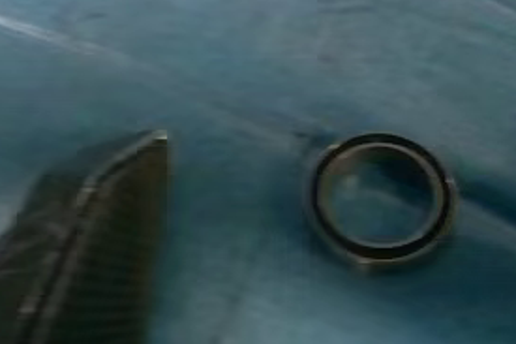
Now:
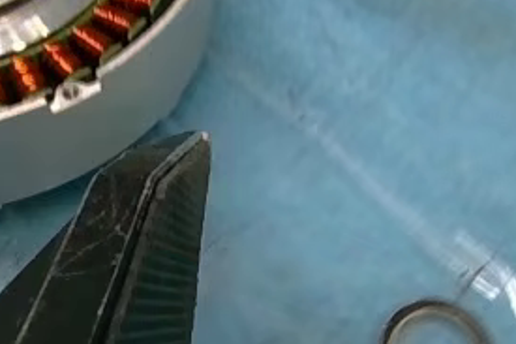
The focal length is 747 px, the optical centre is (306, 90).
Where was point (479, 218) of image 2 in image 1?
[301, 42]
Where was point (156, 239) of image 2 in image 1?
on the gripper
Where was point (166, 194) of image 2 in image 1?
on the gripper
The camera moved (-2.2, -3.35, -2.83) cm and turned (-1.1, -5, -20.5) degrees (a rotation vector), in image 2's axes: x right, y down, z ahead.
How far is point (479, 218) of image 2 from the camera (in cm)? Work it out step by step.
Same point in image 1: (301, 42)
Lens distortion: small
Corrected for the turn = (301, 42) rotated by (1.1, 5, 20.5) degrees = (385, 41)
Parallax in y = 41 - 218 = -177 px
Pixels from centre = 41 - 90 = -49 px
Depth = (focal length × move down - pixels from centre × move ahead) / parallax = (747 × (-3.35) - (-49) × (-2.83)) / (-177) = (-2502.45 - 138.67) / (-177) = -2641.12 / (-177) = 14.9 cm
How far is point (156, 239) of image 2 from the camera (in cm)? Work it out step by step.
Same point in image 1: it moves with the camera, so can't triangulate
Estimated depth ≈ 7.7 cm
